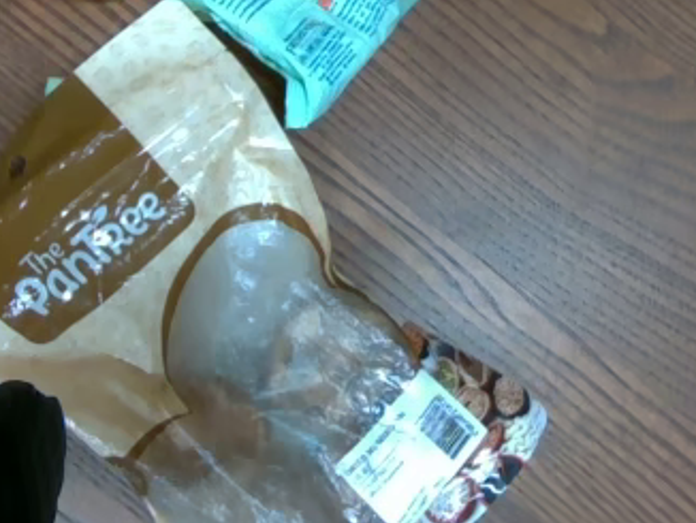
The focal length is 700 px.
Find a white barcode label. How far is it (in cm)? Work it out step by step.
Location: (419, 432)
Edges: (366, 505), (456, 400)
Apparent span = √((456 - 366)² + (505 - 400)²) = 138 px
Physical span ≈ 4.9 cm
Distance = focal length × physical span / apparent span = 700 × 4.9 / 138 = 24.9 cm
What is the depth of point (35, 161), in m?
0.23
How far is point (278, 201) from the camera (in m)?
0.25
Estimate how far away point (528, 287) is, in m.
0.30
